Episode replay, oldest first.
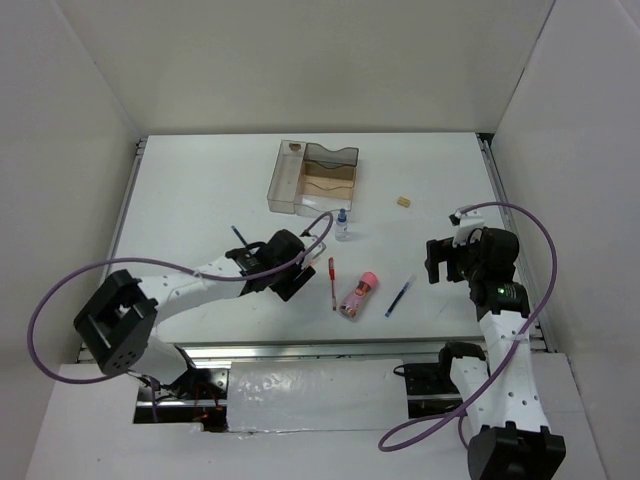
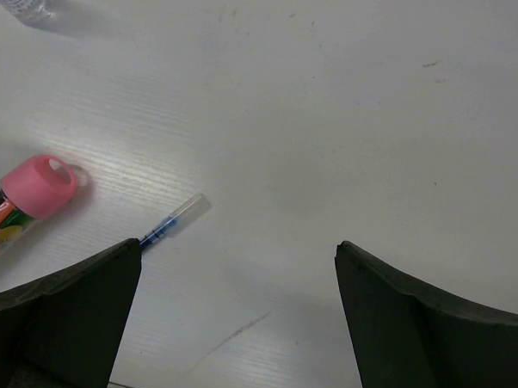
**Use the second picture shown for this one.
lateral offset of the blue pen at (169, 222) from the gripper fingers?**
Best guess: 6.1 centimetres to the left.

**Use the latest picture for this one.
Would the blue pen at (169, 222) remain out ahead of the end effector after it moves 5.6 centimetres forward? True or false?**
true

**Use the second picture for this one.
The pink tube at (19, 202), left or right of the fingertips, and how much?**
16.3 centimetres to the left, approximately.

